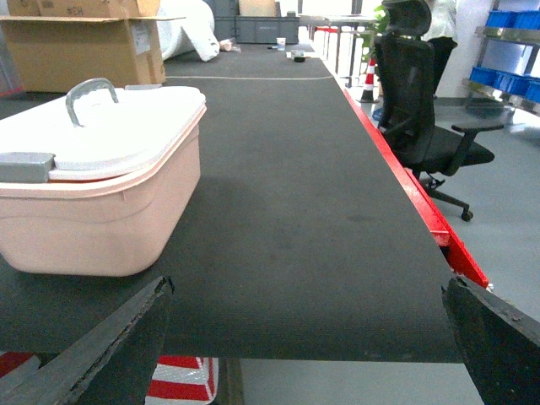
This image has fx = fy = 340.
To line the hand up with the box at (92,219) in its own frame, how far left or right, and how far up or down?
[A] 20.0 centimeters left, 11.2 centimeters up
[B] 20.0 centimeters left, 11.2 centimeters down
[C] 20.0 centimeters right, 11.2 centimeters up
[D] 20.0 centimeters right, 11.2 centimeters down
[B]
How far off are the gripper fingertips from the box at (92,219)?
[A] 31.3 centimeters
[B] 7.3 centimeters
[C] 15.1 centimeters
[A]
